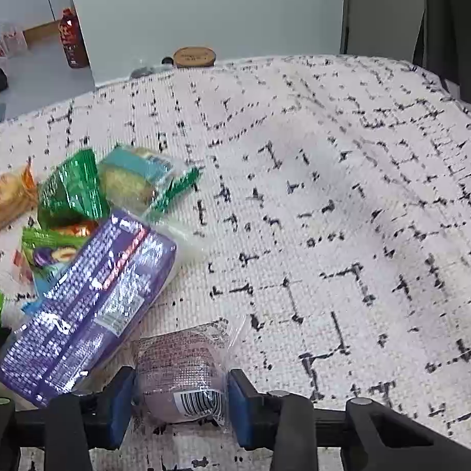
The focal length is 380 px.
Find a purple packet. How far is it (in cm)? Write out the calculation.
Location: (116, 276)
Endpoints: (53, 286), (124, 340)
Size in pixels = √((124 - 53)² + (340 - 286)²) = 89 px
Actual size ≈ 4.1 cm
Distance from the camera = focal length × actual size / size in pixels = 380 × 4.1 / 89 = 17.5 cm
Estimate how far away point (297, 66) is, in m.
0.312
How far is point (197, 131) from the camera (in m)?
0.284
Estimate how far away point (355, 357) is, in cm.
16.6
